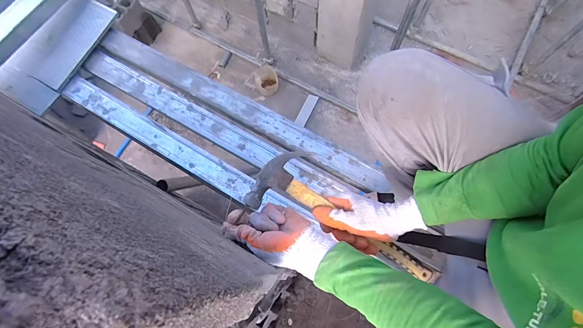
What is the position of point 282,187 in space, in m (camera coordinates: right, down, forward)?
(-0.014, 0.036, 0.478)

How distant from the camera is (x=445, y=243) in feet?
1.549

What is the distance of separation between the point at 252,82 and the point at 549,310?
7.409 feet

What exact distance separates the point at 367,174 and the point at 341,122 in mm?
1495

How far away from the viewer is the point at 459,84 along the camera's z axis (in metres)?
0.396

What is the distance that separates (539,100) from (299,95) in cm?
165.4

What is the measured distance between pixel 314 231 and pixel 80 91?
2.912 feet

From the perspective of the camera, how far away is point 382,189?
0.797 meters

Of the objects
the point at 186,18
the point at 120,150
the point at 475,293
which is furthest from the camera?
the point at 186,18

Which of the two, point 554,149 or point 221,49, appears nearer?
point 554,149

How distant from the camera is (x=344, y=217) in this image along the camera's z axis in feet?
1.514

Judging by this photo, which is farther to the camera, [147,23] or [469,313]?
[147,23]

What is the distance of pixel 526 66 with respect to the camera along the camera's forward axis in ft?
6.920

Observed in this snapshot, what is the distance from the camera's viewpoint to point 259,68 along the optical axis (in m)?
2.303

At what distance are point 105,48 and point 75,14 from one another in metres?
0.142

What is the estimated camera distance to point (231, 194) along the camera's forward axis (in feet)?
2.680

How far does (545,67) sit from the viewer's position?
2085mm

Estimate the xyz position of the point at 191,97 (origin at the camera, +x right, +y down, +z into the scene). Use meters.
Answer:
(-0.303, -0.200, 0.917)

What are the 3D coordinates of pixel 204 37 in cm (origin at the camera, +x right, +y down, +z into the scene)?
(-69.2, -100.9, 241.4)

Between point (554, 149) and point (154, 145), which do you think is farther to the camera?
point (154, 145)

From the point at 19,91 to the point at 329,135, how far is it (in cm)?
182.0

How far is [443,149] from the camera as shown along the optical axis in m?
0.431

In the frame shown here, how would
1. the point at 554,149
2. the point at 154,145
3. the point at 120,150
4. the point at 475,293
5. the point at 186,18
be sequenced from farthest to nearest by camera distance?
the point at 186,18
the point at 120,150
the point at 154,145
the point at 475,293
the point at 554,149
